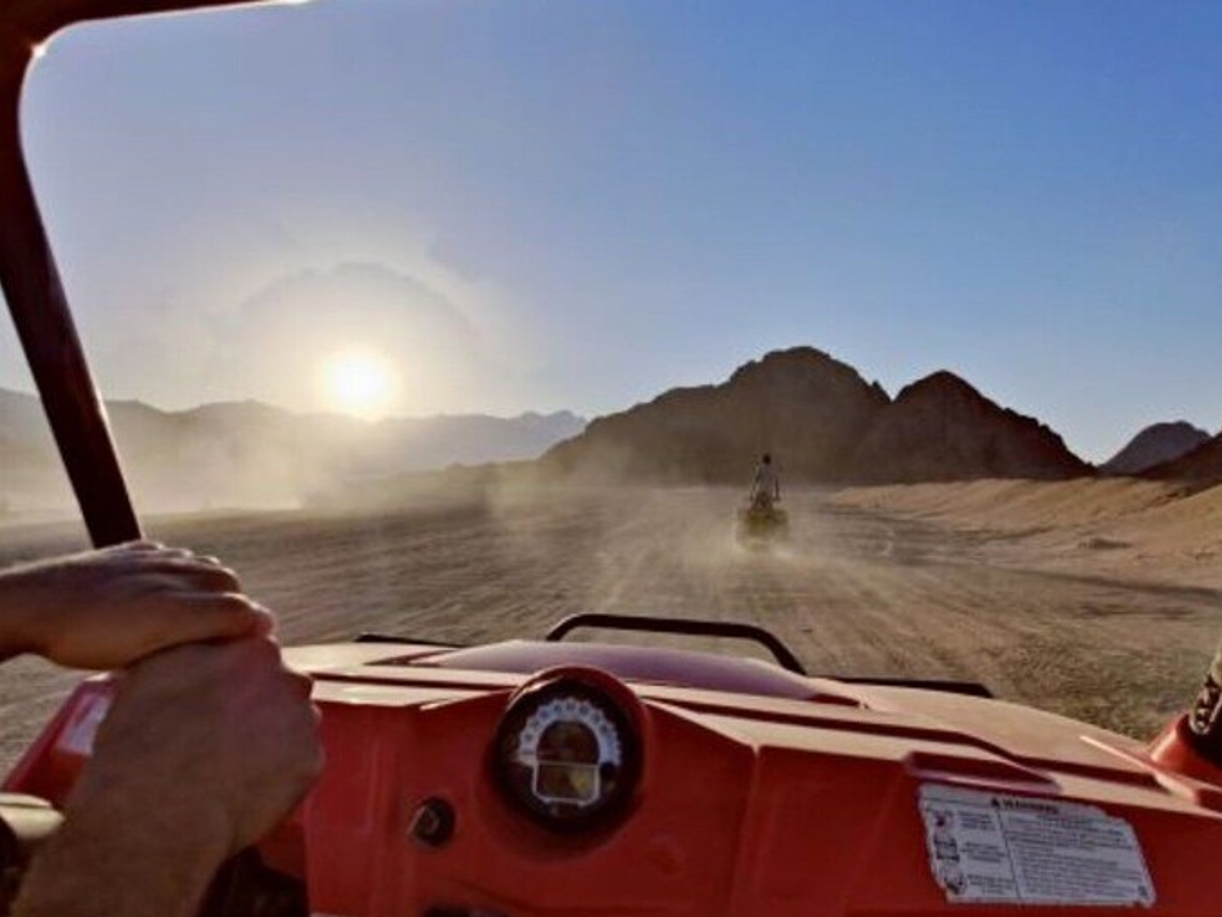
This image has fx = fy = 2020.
depth to the round gauge dial	1.44 metres
width of the round gauge dial	0.11 metres
